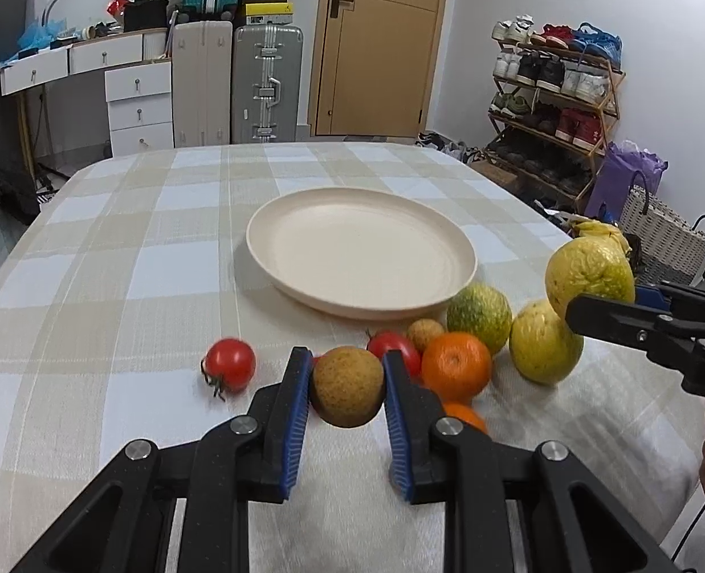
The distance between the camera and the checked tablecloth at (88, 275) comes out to 28.2 cm.
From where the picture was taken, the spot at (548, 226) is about 52.1 cm away.
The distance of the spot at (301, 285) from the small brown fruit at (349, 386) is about 21.1 cm.
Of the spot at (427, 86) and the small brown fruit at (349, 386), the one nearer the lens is the small brown fruit at (349, 386).
